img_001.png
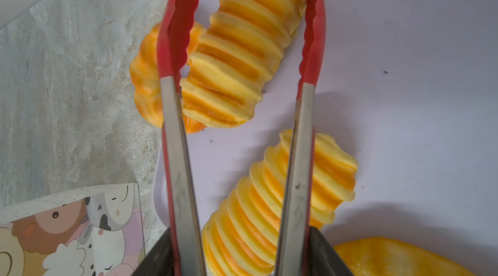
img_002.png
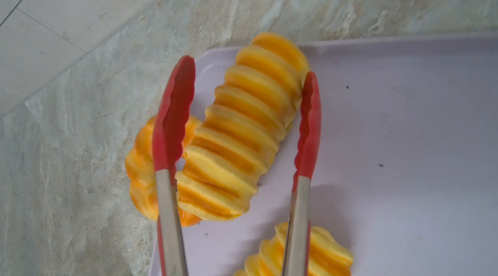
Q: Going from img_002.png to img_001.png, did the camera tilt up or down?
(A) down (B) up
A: A
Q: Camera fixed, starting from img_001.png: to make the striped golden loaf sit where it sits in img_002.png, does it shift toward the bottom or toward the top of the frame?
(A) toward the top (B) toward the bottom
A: B
